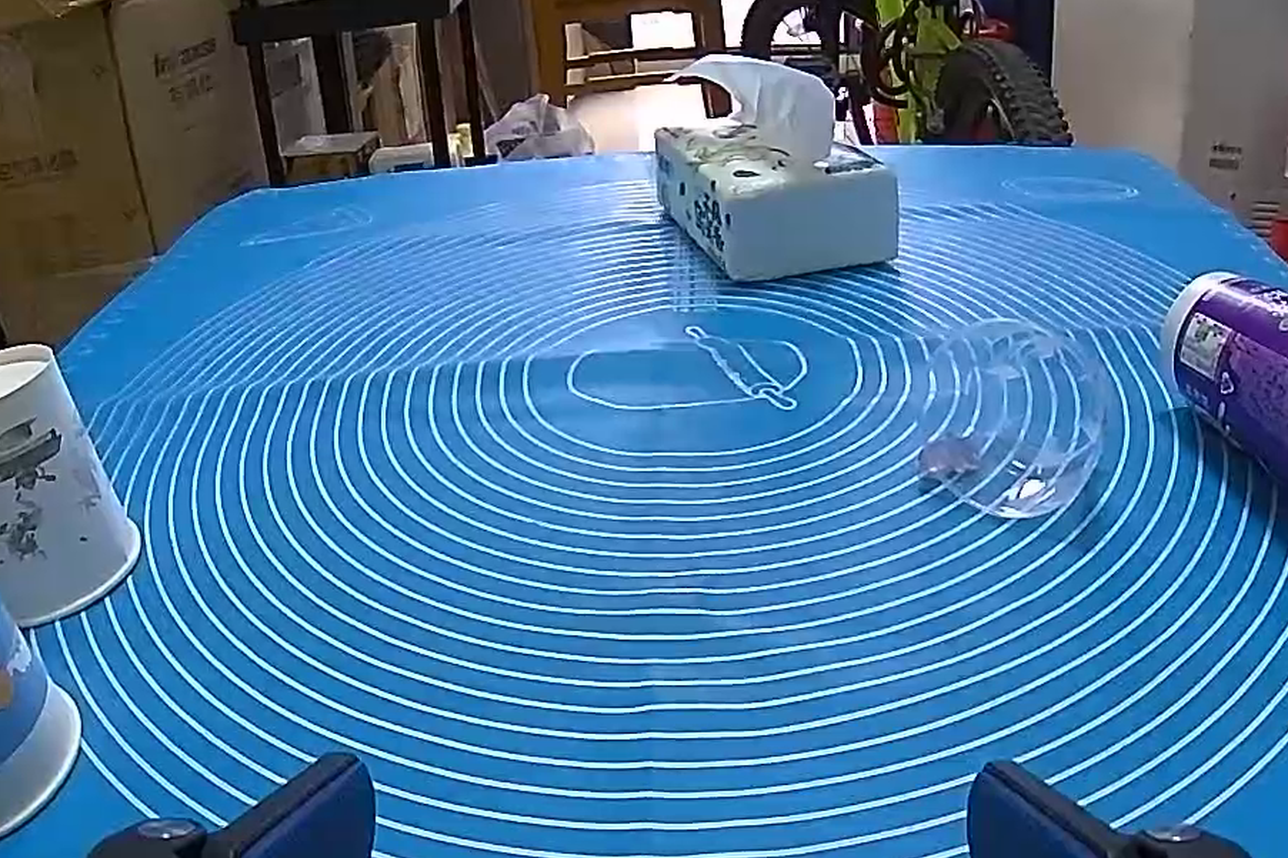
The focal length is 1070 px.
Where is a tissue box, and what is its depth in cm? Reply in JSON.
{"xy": [766, 213], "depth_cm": 48.1}
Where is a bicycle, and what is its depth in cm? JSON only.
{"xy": [886, 64], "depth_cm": 117.1}
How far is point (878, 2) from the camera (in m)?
1.317
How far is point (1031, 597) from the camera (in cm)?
29.9
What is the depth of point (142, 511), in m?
0.364
